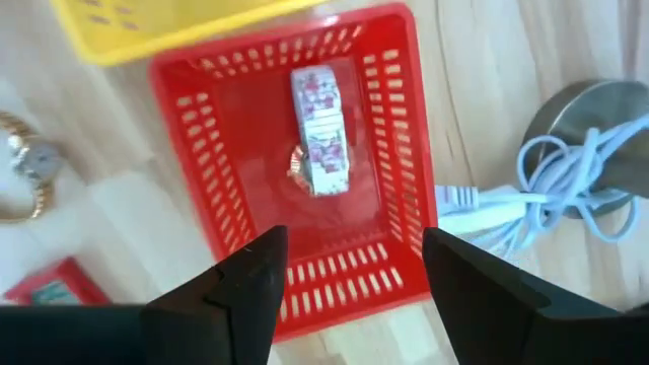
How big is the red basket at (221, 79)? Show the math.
Actual span ~ 15.0 cm
Edge pixels: (278, 28), (341, 323)
Span in the image = sqrt((341 - 278)**2 + (323 - 28)**2) = 302 px
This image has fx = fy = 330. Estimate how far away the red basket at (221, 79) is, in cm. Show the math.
Depth = focal length * actual span / span in the image = 330 * 15.0 / 302 = 16.4 cm
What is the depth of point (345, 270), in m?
0.213
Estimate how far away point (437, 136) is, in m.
0.220
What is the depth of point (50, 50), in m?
0.171
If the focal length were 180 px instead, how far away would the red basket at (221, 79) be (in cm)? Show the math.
Depth = focal length * actual span / span in the image = 180 * 15.0 / 302 = 8.9 cm
